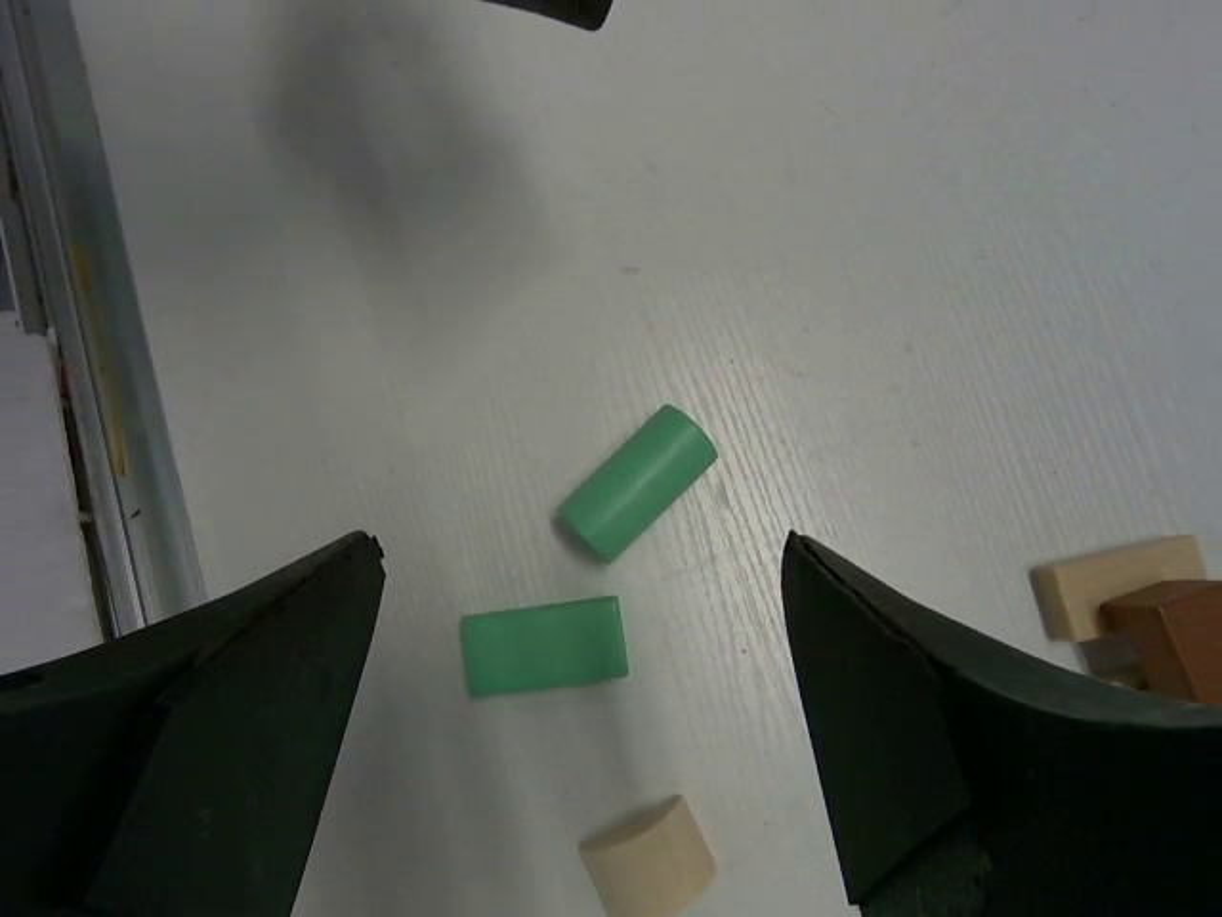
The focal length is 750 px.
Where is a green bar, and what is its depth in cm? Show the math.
Position in the image: (566, 644)
Endpoints: (465, 658), (622, 637)
Size in pixels = sqrt((622 - 465)^2 + (658 - 637)^2) = 158 px
Physical size ≈ 6.0 cm
Depth = focal length * physical size / size in pixels = 750 * 6.0 / 158 = 28.5 cm
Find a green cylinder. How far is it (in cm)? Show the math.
Position in the image: (669, 453)
Endpoints: (580, 538), (695, 427)
Size in pixels = sqrt((695 - 580)^2 + (538 - 427)^2) = 160 px
Physical size ≈ 6.0 cm
Depth = focal length * physical size / size in pixels = 750 * 6.0 / 160 = 28.1 cm
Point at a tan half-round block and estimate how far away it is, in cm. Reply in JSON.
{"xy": [652, 864], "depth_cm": 26.2}
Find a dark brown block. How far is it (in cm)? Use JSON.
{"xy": [1169, 619], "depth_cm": 25.3}
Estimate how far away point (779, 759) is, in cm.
28.7
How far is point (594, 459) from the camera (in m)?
0.305
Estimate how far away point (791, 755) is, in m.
0.288
